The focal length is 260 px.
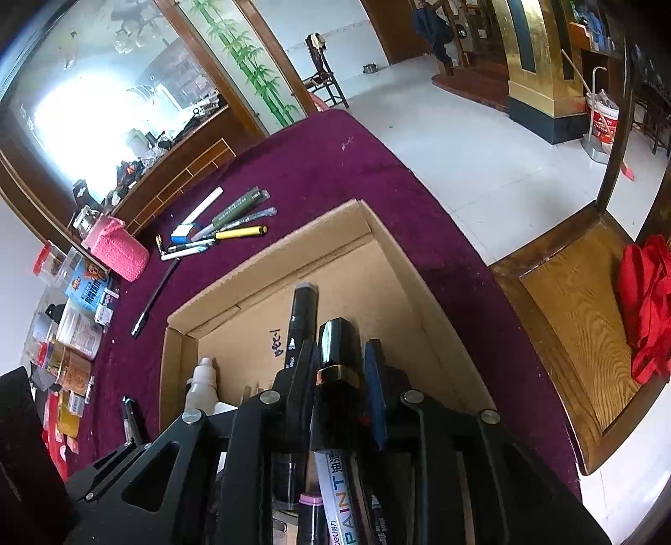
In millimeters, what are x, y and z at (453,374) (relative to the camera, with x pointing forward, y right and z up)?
(106, 54, -42)

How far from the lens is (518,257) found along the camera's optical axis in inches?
15.18

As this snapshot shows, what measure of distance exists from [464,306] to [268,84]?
3.961 feet

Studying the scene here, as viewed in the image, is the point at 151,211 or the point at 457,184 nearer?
the point at 151,211

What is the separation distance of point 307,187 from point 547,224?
116.6cm

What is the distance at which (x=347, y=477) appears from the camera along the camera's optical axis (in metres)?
0.10

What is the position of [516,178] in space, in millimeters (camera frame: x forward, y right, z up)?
(1061, 971, 569)

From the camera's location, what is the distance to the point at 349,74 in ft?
10.50

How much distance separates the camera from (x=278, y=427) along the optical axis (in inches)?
2.74

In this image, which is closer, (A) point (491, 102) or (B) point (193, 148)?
(B) point (193, 148)

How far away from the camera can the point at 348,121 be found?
35.9 cm

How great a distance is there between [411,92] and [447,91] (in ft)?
1.35

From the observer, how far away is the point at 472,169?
47.84 inches

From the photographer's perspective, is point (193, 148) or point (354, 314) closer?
point (354, 314)

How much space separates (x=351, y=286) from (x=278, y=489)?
135 millimetres

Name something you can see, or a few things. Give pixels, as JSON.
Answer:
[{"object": "gold band", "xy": [338, 375]}]

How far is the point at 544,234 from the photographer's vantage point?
0.38 metres

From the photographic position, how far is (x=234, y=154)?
3.100 ft
